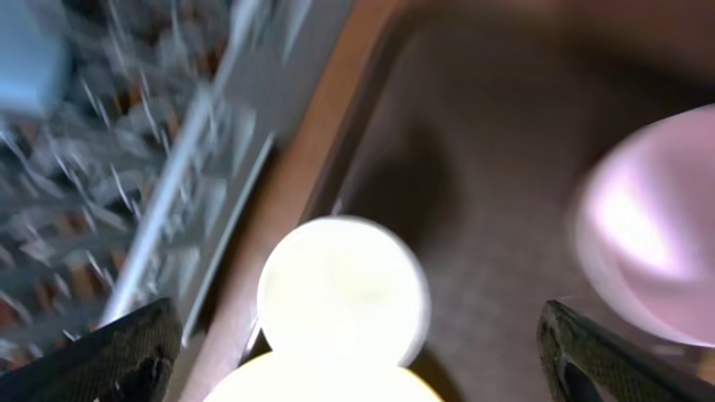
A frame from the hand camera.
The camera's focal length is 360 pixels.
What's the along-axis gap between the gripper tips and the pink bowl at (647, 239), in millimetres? approximately 120 millimetres
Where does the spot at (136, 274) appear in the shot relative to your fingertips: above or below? above
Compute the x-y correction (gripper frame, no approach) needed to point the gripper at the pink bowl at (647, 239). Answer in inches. right by 7.1 inches, down by 1.7 inches
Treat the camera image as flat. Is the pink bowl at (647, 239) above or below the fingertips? above
